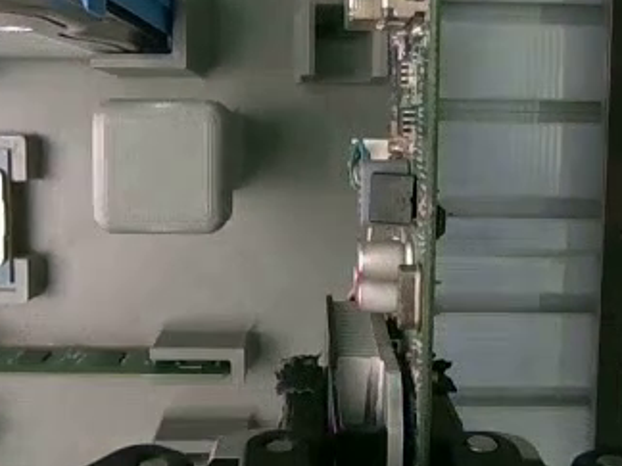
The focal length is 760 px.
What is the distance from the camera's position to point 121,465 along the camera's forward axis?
0.10 meters

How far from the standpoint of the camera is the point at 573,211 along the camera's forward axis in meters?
0.31

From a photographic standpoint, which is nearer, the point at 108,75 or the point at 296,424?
the point at 296,424

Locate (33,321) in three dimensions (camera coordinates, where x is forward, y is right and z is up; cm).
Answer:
(31.1, -11.2, -3.5)

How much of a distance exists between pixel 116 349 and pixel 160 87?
10.6 centimetres

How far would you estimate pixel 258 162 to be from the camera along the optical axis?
302mm

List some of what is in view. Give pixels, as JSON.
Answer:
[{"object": "thin flat gpu", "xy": [413, 208]}]

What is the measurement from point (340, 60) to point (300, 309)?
0.335 ft

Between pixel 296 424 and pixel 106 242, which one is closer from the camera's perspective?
pixel 296 424

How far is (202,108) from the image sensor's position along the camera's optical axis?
160 millimetres

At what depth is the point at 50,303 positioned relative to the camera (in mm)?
310

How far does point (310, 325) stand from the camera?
0.31 m

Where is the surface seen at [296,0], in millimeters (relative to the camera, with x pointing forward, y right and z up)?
(292, -6, 92)

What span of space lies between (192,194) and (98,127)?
0.98 inches

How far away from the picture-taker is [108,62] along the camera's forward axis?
0.844 ft

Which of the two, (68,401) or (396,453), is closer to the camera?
(396,453)

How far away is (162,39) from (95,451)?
0.17 meters

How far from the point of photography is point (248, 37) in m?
0.29
